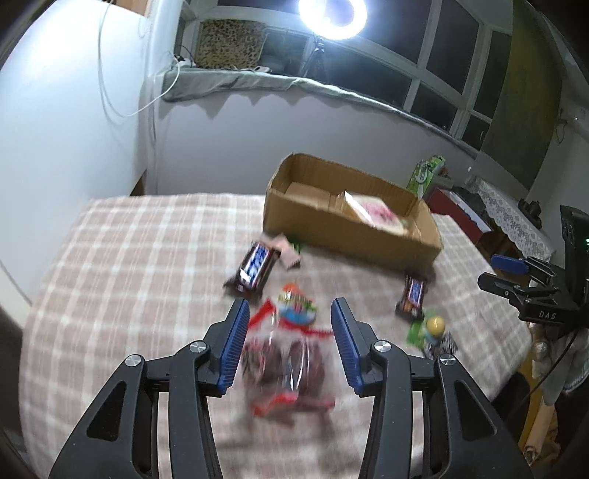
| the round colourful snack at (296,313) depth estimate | 20.9 centimeters |
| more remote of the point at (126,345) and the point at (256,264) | the point at (256,264) |
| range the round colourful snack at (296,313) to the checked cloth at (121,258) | 22.0 centimeters |
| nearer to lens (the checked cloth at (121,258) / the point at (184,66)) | the checked cloth at (121,258) |
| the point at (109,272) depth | 20.3 centimeters |
